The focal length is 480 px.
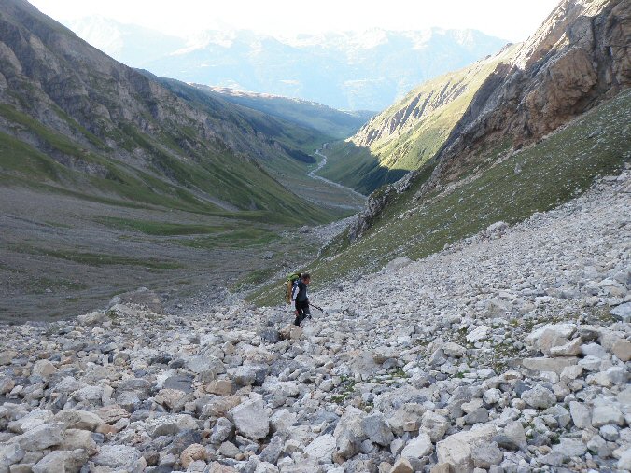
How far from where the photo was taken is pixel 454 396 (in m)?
9.28

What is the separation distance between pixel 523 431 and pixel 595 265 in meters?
10.7

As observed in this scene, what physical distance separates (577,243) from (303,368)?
14568mm

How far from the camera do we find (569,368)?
8.86 metres

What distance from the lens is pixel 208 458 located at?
32.0ft

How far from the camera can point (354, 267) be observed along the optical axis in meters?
42.7

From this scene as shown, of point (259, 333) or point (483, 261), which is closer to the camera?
point (259, 333)

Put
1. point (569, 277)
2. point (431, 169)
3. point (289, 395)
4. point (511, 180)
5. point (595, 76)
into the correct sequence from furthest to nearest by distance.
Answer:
point (431, 169) > point (595, 76) > point (511, 180) > point (569, 277) > point (289, 395)

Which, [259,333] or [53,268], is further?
[53,268]

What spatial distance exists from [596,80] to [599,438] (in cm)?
5687

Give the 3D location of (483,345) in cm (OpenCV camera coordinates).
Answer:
(425, 276, 1218)

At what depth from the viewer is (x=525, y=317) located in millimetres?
13250

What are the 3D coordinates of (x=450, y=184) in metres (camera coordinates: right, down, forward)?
(16.46, -6.38, 58.91)

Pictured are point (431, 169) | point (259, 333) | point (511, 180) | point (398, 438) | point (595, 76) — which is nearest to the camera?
point (398, 438)

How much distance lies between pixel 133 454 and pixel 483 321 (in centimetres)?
986

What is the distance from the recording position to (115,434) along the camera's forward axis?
1122cm

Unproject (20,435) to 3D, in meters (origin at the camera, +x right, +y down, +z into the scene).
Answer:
(-6.67, 4.49, 10.89)

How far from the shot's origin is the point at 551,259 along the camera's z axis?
20.1 metres

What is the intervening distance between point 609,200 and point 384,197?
41.6 meters

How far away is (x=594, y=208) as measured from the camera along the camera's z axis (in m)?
29.1

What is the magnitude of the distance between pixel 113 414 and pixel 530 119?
55.8 meters

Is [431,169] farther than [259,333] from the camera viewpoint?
Yes

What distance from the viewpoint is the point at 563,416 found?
7.69 m
